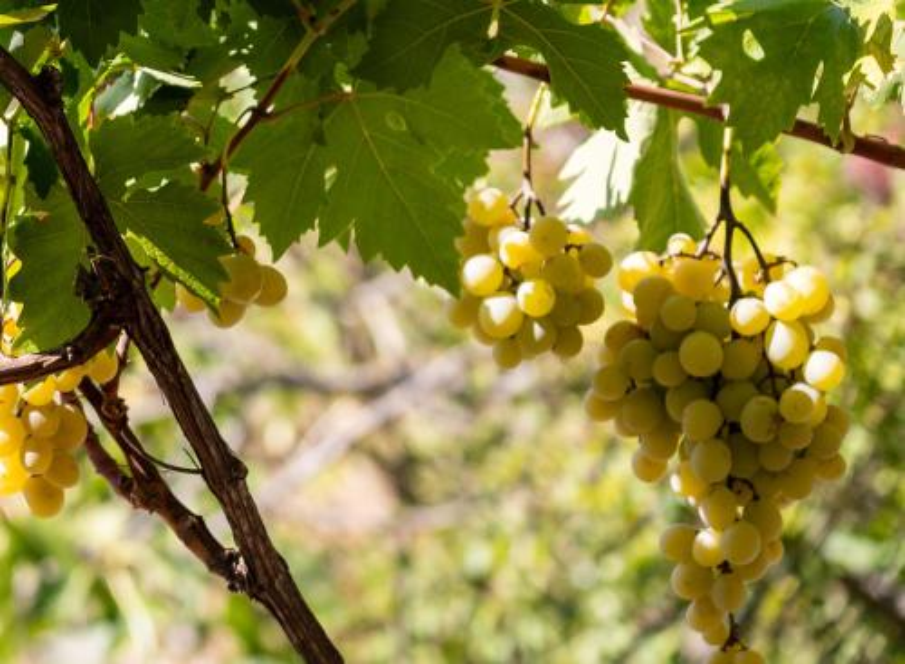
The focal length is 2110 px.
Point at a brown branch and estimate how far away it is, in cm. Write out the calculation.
Pixel: (163, 505)
Opposite edges: (84, 393), (245, 585)
Span in pixels = √((245 − 84)² + (585 − 393)²) = 251 px
True span ≈ 9.6 cm
Depth = focal length × true span ÷ span in pixels = 2110 × 9.6 ÷ 251 = 80.7 cm
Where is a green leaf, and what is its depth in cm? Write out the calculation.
Pixel: (409, 165)
Opposite edges: (364, 256), (467, 62)
Span in pixels = √((467 − 364)² + (256 − 62)²) = 220 px
True span ≈ 9.3 cm
Depth = focal length × true span ÷ span in pixels = 2110 × 9.3 ÷ 220 = 89.2 cm
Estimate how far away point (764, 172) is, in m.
0.985
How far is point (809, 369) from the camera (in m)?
0.874
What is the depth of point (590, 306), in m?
0.919
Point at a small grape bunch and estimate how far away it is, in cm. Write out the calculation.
Pixel: (525, 281)
Opposite edges: (476, 194), (569, 357)
Span in pixels = √((569 − 476)² + (357 − 194)²) = 188 px
True span ≈ 8.1 cm
Depth = focal length × true span ÷ span in pixels = 2110 × 8.1 ÷ 188 = 90.9 cm
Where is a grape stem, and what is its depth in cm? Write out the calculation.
Pixel: (527, 161)
Opposite edges: (525, 228), (538, 85)
Span in pixels = √((538 − 525)² + (228 − 85)²) = 144 px
True span ≈ 6.4 cm
Depth = focal length × true span ÷ span in pixels = 2110 × 6.4 ÷ 144 = 93.8 cm
